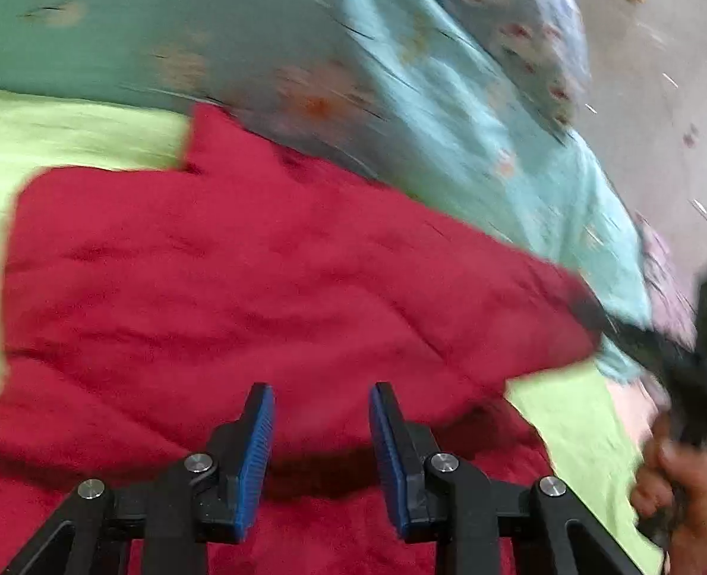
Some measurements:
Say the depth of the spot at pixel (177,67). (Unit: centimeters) 28.2 cm.
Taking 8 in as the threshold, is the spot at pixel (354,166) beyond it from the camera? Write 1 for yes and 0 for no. 1
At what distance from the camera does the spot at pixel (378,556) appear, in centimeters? 18.2 cm.
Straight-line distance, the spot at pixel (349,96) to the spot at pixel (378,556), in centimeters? 41.2 cm.
